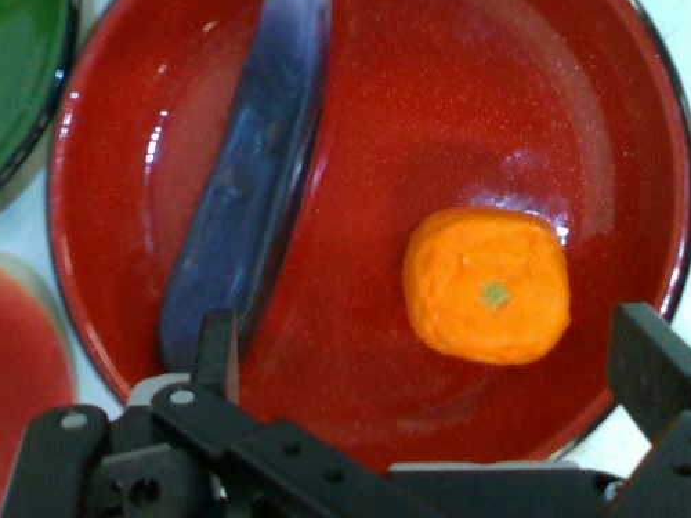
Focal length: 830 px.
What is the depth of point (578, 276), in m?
0.321
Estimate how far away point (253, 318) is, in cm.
32.3
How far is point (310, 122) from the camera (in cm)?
32.0
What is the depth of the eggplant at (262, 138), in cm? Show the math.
True span ~ 3.5 cm
Edge pixels: (227, 128), (313, 154)
Span in the image = sqrt((313 - 227)**2 + (154 - 128)**2) = 90 px
Depth = focal length * true span / span in the image = 830 * 3.5 / 90 = 32.3 cm
